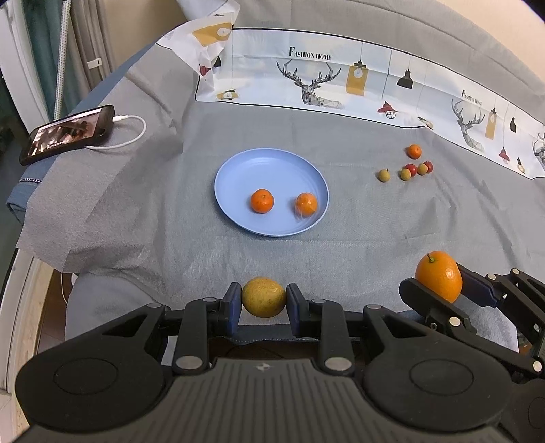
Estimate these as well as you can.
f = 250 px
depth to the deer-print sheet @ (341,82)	66.2 centimetres
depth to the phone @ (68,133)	25.5 centimetres
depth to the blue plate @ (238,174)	45.1 centimetres
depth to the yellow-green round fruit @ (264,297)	12.9 centimetres
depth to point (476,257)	40.3 centimetres
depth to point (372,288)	36.4 centimetres
